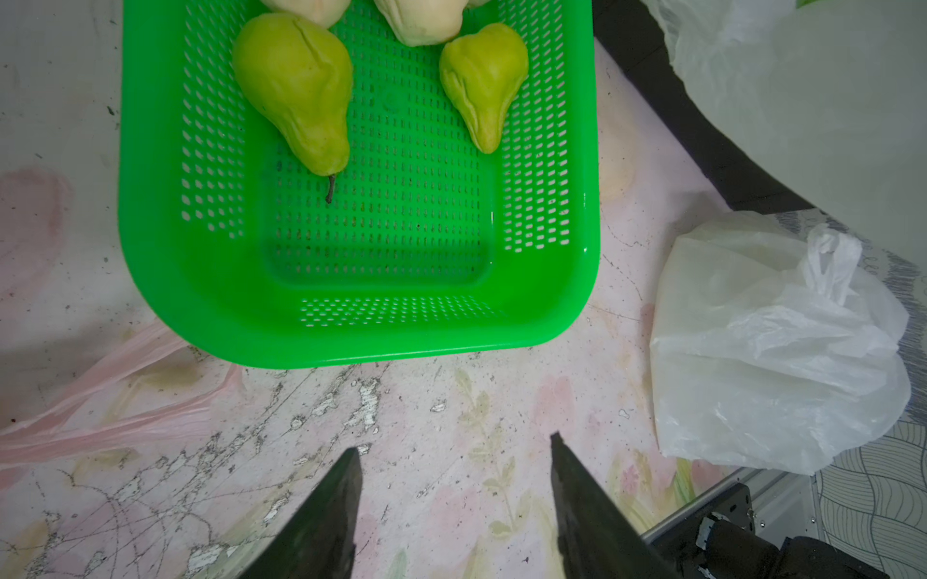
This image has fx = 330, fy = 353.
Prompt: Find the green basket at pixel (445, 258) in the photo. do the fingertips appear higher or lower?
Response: lower

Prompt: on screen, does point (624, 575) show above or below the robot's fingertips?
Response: below

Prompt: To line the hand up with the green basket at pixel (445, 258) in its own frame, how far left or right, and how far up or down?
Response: left 0.4 inches; down 1.0 inches

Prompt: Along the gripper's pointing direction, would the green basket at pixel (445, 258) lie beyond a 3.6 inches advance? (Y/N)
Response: Y

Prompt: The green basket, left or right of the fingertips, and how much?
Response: left 0.4 inches

